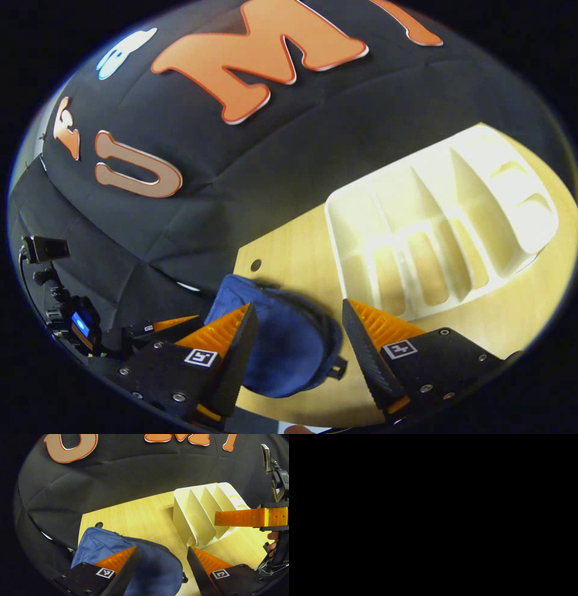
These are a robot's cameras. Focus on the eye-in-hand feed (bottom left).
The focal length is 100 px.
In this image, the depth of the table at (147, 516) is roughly 0.541 m.
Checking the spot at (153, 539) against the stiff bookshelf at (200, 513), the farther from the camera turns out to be the spot at (153, 539).
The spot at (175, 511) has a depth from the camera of 0.417 m.
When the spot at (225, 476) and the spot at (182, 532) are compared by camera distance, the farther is the spot at (225, 476).
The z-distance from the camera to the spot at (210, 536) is 0.309 m.
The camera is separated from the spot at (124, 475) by 0.443 m.
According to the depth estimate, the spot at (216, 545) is 0.354 m from the camera.
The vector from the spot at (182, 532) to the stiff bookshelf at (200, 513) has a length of 0.115 m.
